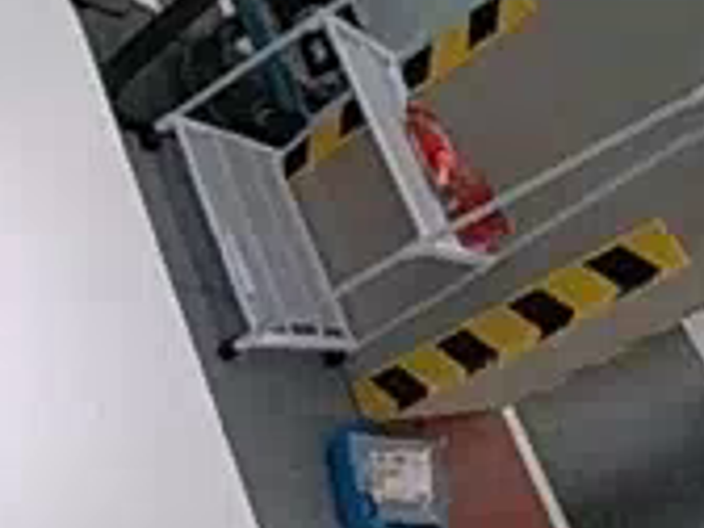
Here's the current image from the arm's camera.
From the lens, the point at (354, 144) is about 2.18 m away.
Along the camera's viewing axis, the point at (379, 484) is 1.87 m out.
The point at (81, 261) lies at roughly 0.35 m from the camera.
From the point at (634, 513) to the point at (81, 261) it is 3.41 m.
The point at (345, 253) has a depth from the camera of 2.16 m.
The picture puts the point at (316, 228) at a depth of 2.20 m.
